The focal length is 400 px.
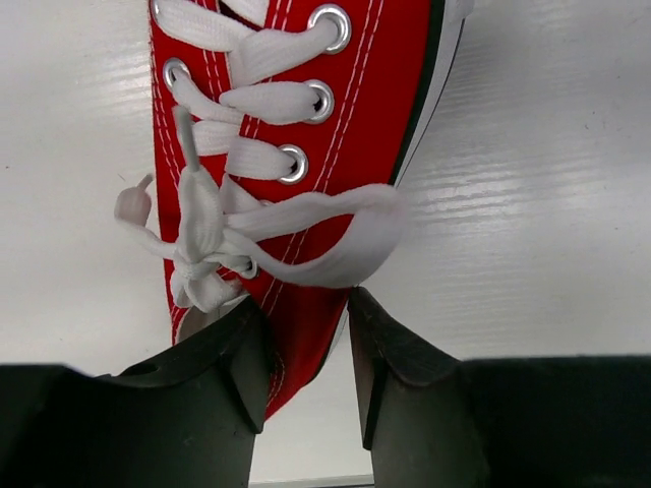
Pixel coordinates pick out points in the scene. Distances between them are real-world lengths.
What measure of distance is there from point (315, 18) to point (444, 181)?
0.108 metres

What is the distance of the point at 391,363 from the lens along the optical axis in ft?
0.249

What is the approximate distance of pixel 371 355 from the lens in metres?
0.089

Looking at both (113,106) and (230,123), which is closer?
(230,123)

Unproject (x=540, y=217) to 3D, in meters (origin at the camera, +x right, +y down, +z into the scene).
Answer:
(0.100, -0.015, 0.187)

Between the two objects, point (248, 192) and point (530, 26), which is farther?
point (530, 26)

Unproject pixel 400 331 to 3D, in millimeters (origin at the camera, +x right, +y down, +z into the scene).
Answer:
(17, 20, 97)

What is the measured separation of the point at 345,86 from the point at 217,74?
0.038 m

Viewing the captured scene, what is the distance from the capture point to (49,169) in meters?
0.188

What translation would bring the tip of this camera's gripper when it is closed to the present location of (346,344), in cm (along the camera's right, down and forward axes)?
(1.6, 3.6, 7.0)

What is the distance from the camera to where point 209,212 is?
0.359ft

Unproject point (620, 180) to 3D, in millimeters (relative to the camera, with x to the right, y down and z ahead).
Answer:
(133, -31, 179)

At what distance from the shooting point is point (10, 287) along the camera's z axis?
214mm

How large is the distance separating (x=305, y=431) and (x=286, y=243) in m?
0.173

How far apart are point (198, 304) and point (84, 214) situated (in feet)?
0.356

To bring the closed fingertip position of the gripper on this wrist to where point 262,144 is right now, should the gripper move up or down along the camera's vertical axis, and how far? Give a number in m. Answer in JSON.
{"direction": "up", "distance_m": 0.045}

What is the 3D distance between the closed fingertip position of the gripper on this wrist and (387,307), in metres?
0.072

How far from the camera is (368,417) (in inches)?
3.82

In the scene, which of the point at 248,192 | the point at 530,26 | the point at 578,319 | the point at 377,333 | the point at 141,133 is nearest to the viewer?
the point at 377,333

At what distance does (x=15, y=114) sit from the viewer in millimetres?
179

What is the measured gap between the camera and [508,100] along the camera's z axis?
0.168 m

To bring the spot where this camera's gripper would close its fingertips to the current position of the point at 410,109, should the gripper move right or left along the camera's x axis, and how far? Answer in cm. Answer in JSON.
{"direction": "right", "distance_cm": 2.7}

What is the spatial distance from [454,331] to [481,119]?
0.358 feet

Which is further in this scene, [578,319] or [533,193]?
[578,319]

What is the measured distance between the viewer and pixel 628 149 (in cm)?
17.3

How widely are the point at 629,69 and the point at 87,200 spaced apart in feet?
0.815

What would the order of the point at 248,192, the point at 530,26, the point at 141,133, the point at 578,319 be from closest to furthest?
1. the point at 248,192
2. the point at 530,26
3. the point at 141,133
4. the point at 578,319
